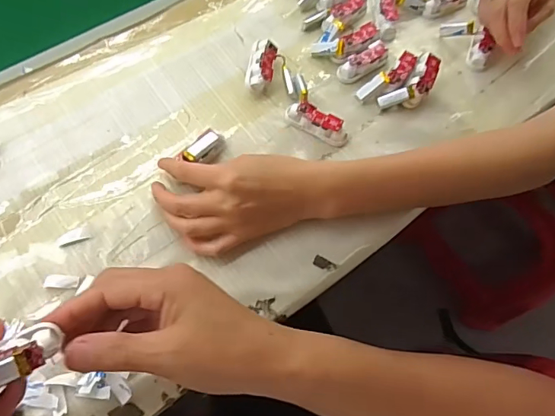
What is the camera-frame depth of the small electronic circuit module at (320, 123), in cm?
43.1
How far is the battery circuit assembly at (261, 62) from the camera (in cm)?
45.2
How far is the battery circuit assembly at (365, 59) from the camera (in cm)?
46.5
